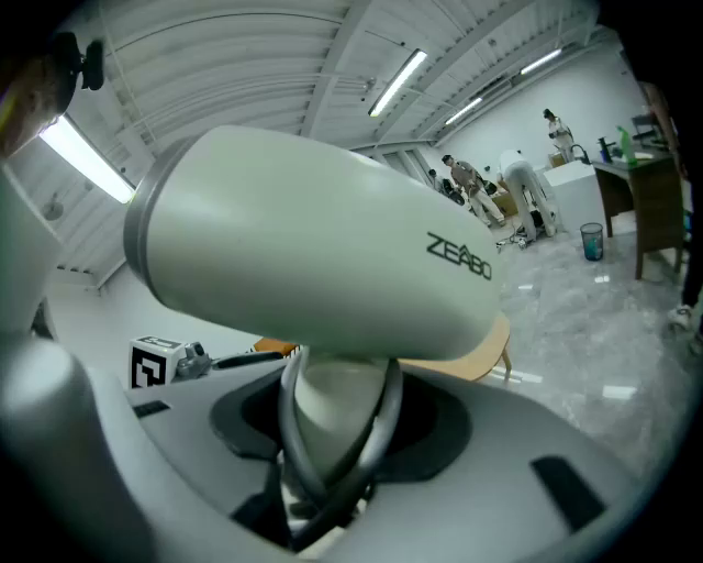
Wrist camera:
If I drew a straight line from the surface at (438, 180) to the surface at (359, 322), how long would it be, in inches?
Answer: That's roughly 194.4 in.
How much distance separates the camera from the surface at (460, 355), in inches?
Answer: Close to 3.2 in.
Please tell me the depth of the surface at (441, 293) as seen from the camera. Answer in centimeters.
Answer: Estimated at 6.2 cm.
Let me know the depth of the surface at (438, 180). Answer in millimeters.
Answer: Depth: 3535 mm.
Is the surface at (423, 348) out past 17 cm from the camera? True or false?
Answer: False.
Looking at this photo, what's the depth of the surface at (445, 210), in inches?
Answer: The surface at (445, 210) sits about 2.7 in away.
